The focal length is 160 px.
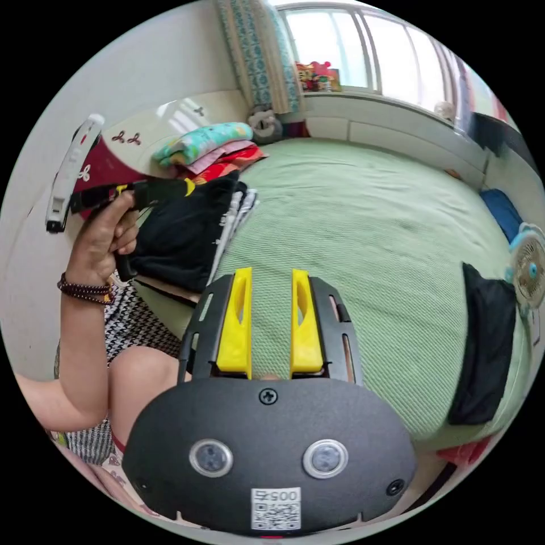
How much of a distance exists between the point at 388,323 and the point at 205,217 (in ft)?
1.75

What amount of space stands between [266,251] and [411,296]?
0.40 meters

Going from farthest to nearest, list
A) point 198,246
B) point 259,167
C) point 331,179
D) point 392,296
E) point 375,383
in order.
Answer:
point 259,167 → point 331,179 → point 198,246 → point 392,296 → point 375,383

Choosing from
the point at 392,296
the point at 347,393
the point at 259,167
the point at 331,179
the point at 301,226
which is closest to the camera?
the point at 347,393

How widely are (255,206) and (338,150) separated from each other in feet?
3.25

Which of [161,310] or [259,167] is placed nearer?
[161,310]

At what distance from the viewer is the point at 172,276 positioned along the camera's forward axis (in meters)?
0.37

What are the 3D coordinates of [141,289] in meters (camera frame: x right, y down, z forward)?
(-0.488, 0.048, 0.464)

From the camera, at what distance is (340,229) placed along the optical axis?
0.44 meters

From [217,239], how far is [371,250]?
0.42 metres

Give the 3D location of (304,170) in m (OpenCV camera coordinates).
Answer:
(0.165, -0.576, 0.744)

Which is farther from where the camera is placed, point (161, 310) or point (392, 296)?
point (161, 310)

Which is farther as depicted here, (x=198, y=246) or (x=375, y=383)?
(x=198, y=246)

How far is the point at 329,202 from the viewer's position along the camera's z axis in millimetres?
524

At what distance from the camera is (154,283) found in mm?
382

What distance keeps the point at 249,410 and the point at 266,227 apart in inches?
19.62

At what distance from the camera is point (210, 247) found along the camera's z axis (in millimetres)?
397

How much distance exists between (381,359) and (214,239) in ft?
1.56

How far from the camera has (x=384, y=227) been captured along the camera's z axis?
417 mm

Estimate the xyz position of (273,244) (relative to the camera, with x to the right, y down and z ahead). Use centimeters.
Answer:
(-0.1, -9.2, 45.0)

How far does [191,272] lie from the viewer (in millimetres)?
380

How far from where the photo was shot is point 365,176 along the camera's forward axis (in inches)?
25.23

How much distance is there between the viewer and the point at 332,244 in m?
0.41
